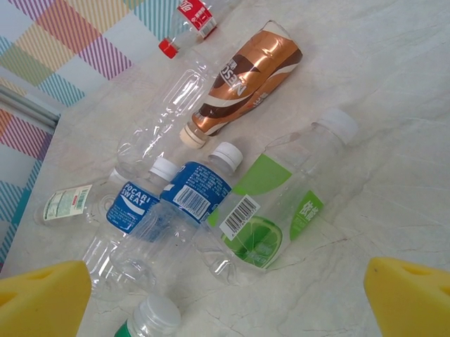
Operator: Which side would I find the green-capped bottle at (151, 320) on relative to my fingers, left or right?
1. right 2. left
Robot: 2
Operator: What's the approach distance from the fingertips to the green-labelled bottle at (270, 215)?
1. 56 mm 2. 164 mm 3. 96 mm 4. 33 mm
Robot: 3
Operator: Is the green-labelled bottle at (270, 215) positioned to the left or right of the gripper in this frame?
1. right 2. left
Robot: 1
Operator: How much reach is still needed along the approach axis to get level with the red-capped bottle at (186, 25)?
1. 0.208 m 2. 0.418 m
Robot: 2
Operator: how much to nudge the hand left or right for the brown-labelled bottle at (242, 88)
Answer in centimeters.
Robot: 2.0 cm to the right
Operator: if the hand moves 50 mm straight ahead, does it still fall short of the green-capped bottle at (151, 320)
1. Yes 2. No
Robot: 1
